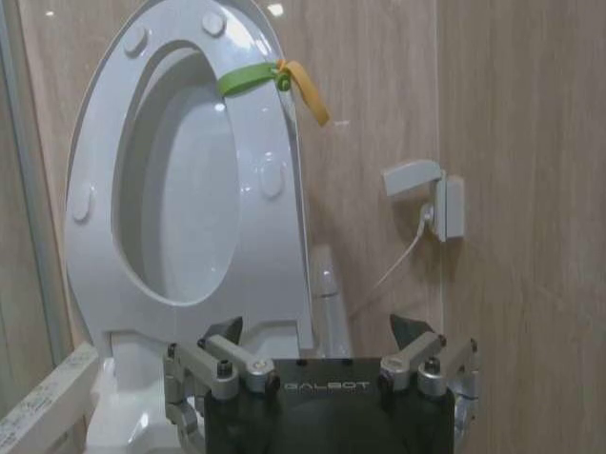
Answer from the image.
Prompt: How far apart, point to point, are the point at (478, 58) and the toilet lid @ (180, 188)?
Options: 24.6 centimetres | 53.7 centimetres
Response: 53.7 centimetres

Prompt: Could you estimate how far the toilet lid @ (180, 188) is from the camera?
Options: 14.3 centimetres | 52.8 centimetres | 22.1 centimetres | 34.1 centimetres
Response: 52.8 centimetres

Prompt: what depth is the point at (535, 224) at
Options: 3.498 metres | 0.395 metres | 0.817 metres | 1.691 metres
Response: 0.395 metres

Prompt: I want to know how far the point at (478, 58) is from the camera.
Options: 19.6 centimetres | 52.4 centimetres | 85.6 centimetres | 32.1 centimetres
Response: 52.4 centimetres

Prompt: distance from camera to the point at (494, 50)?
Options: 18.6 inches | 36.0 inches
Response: 18.6 inches

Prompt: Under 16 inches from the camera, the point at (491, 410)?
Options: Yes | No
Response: No

